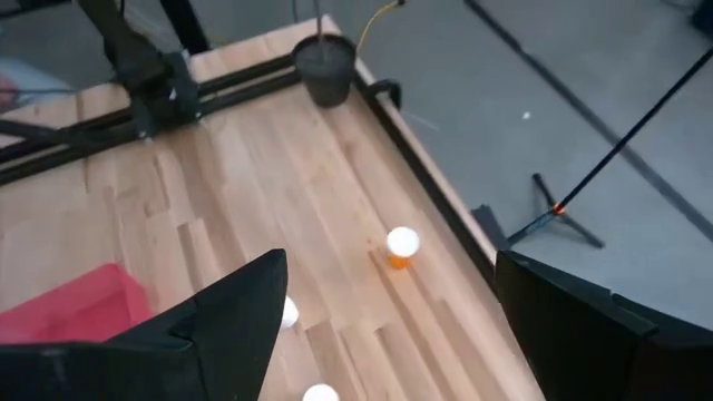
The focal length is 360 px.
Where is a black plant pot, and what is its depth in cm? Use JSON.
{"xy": [325, 57], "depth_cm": 67.4}
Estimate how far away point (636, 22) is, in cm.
219.8
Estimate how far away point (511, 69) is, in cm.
200.5
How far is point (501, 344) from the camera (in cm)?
50.5
